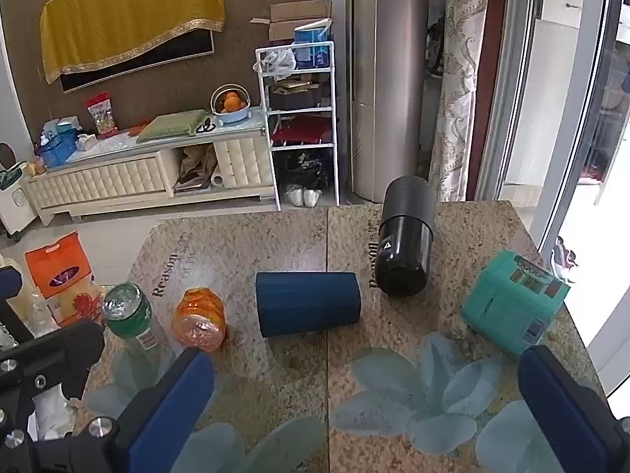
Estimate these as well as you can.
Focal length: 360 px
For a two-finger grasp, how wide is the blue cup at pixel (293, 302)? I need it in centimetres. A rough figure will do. 6 cm
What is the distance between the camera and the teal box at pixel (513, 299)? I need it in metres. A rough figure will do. 0.34 m
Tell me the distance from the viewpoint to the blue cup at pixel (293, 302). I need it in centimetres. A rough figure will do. 38 cm
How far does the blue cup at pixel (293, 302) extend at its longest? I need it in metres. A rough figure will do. 0.11 m
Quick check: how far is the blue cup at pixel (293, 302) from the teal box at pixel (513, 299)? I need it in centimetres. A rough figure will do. 23 cm
